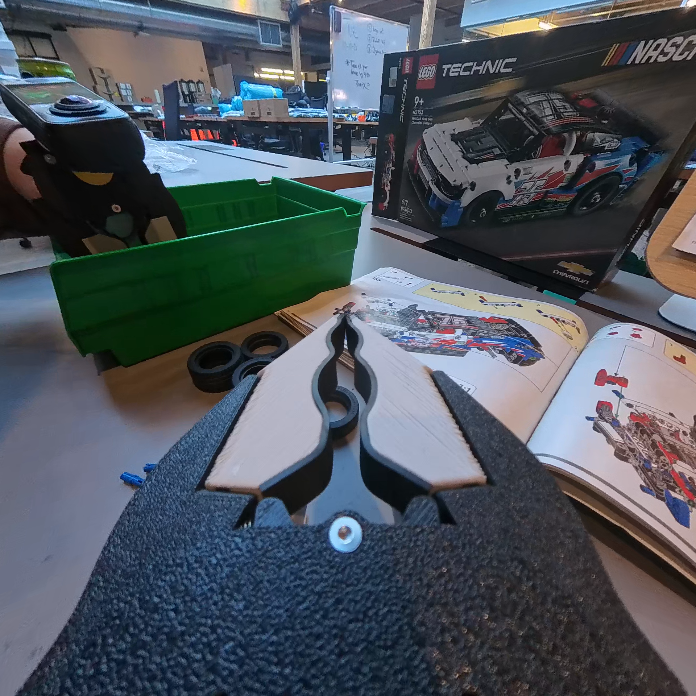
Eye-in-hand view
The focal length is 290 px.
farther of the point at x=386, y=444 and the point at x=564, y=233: the point at x=564, y=233
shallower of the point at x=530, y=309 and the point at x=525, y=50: the point at x=530, y=309
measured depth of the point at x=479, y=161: 0.452 metres
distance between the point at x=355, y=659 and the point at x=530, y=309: 0.323 metres
